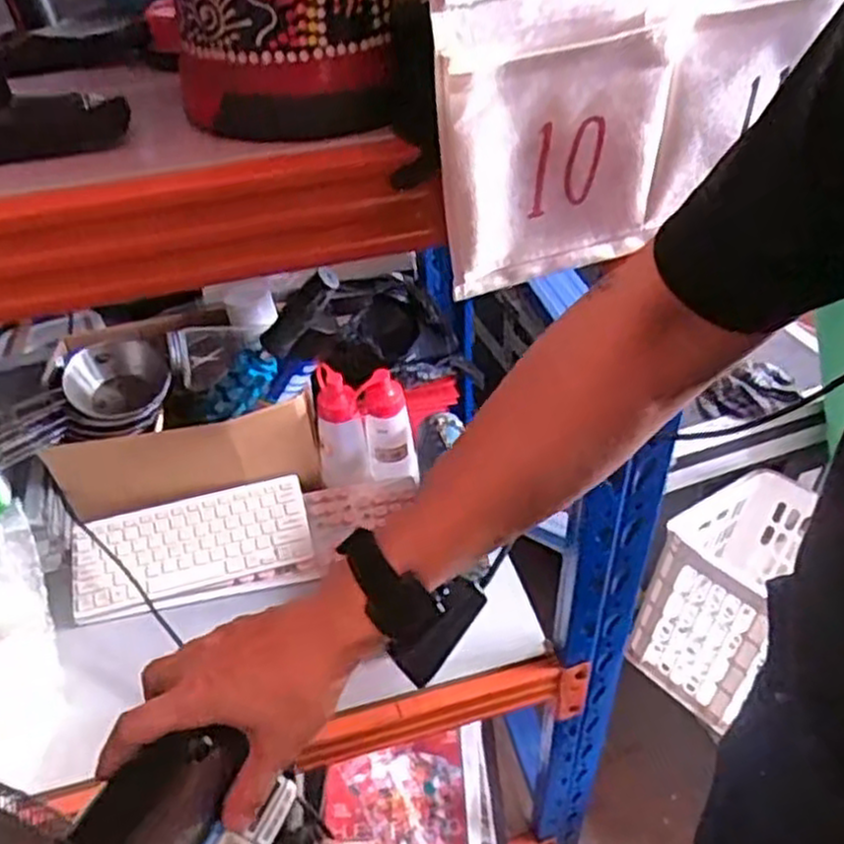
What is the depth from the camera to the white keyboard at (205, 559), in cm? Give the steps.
Edges: (72, 579), (308, 521)
Real size across the view ≈ 30.7 cm
Size in the image = √((308 − 72)² + (579 − 521)²) = 243 px
Focal length ≈ 750 px
Depth = focal length × real size ÷ size in the image = 750 × 30.7 ÷ 243 = 94.8 cm
